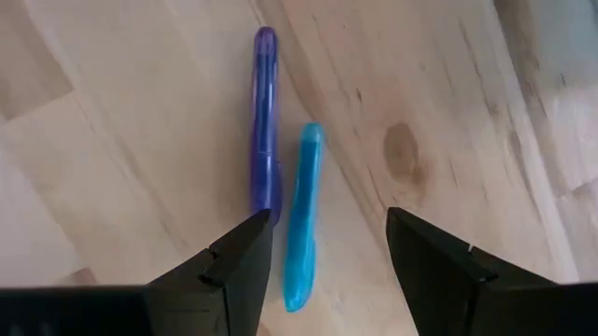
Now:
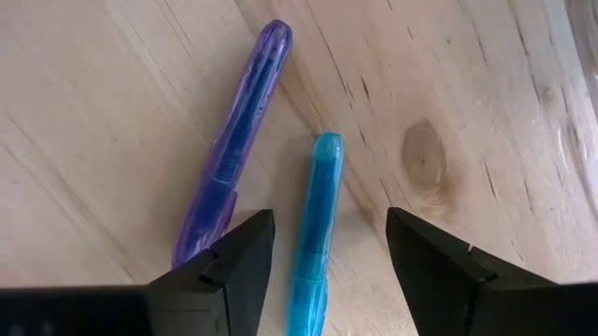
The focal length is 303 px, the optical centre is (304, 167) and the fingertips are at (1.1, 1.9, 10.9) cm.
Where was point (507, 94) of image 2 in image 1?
[466, 108]
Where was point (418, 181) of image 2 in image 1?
[396, 170]
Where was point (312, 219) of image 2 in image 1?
[301, 189]
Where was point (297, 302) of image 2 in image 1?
[292, 257]
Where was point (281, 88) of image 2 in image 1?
[293, 86]
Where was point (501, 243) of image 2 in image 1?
[462, 224]
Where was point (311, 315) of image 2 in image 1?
[304, 268]
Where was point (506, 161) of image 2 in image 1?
[466, 158]
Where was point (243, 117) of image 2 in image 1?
[263, 104]
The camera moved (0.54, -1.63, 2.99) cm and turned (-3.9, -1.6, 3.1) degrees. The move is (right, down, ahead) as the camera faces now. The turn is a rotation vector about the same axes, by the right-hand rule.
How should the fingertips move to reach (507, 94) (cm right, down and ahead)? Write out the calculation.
Same point in image 1: (466, 108)
Lens distortion: small
With the camera's turn undone = (466, 108) rotated by (3.9, 1.6, -3.1) degrees = (476, 76)
Shift in x = 476 - 507 = -31 px
Pixels from centre = 476 - 304 = 172 px
Depth = (focal length * move right - pixels from centre * move ahead) / shift = (303 * 0.54 - 172 * 2.99) / (-31) = (163.62 - 514.28) / (-31) = -350.66 / (-31) = 11.3 cm
Right of the camera = (x - centre x) * depth / focal length = (507 - 304) * 11.3 / 303 = 7.6 cm
Down from the camera = (y - centre y) * depth / focal length = (94 - 167) * 11.3 / 303 = -2.7 cm
From the fingertips = (right, down, depth) - fingertips = (7.6, -2.7, 11.3) - (1.1, 1.9, 10.9) = (6.5, -4.6, 0.4) cm
If I closed now, would that point be between the fingertips? no
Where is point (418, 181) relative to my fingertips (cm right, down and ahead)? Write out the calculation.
Same point in image 1: (396, 170)
Lens distortion: small
With the camera's turn undone = (396, 170) rotated by (3.9, 1.6, -3.1) degrees = (405, 144)
Shift in y = 144 - 181 = -37 px
Pixels from centre = 144 - 167 = -23 px
Depth = (focal length * move down - pixels from centre * move ahead) / shift = (303 * (-1.63) - (-23) * 2.99) / (-37) = (-493.89 - (-68.77)) / (-37) = -425.12 / (-37) = 11.5 cm
Right of the camera = (x - centre x) * depth / focal length = (418 - 304) * 11.5 / 303 = 4.3 cm
Down from the camera = (y - centre y) * depth / focal length = (181 - 167) * 11.5 / 303 = 0.5 cm
From the fingertips = (right, down, depth) - fingertips = (4.3, 0.5, 11.5) - (1.1, 1.9, 10.9) = (3.2, -1.4, 0.6) cm
If I closed now, would that point be between the fingertips? maybe
